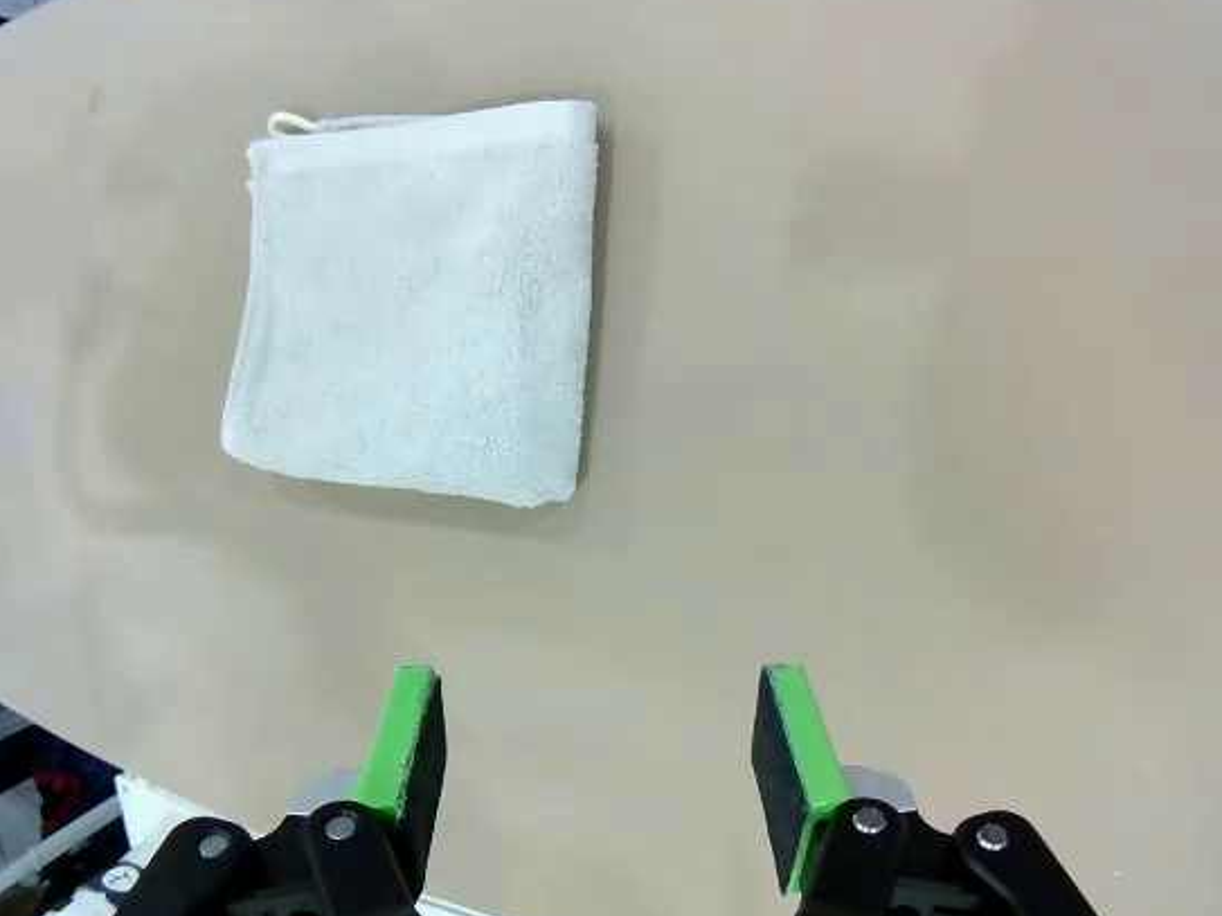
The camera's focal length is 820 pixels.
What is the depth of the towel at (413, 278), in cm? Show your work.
Real size ≈ 18.5 cm
Endpoints: (398, 487), (425, 117)
Size in pixels = √((425 − 398)² + (487 − 117)²) = 371 px
Distance from the camera = focal length × real size ÷ size in pixels = 820 × 18.5 ÷ 371 = 40.9 cm
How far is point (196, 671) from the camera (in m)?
0.487
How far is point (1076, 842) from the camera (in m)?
0.323
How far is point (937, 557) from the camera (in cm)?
32.8
